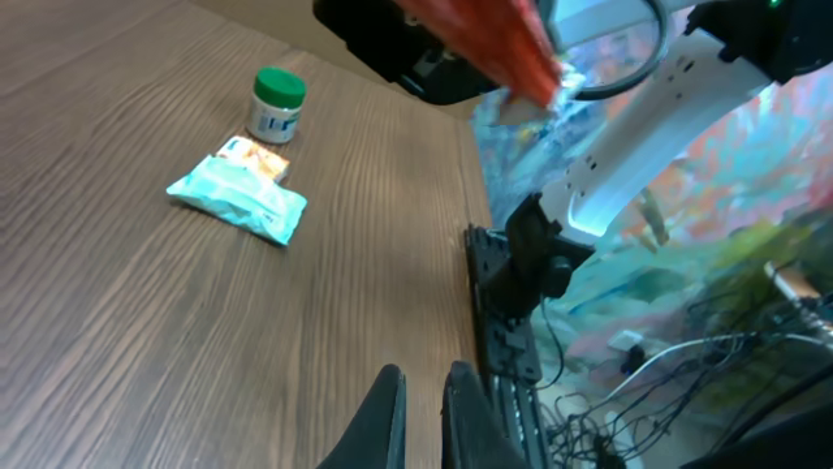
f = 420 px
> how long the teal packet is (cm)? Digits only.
12.4
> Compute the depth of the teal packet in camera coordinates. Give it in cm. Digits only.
45.8
